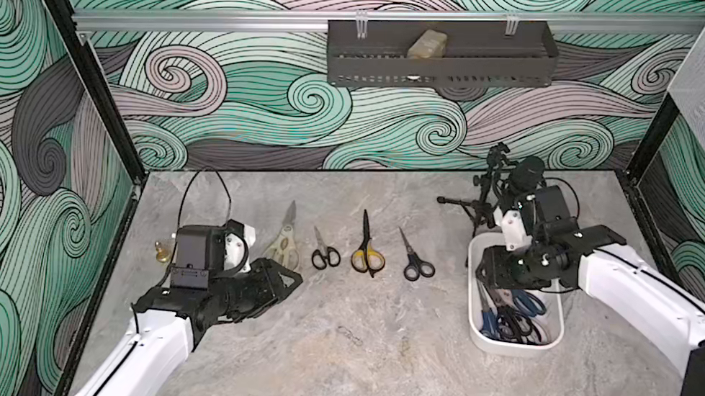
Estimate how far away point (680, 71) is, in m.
0.949
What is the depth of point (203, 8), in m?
0.974
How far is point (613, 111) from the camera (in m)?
1.156
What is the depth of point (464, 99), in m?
1.132
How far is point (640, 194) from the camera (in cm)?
126.6
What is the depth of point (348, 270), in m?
1.061
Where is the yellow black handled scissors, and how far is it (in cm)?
(366, 256), 107.3 cm
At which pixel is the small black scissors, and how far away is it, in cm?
(323, 257), 108.2 cm
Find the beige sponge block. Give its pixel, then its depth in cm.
(430, 44), 92.7 cm
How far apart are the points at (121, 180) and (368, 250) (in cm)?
60.9
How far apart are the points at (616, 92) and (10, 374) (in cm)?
124.8
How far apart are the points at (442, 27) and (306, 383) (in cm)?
68.7
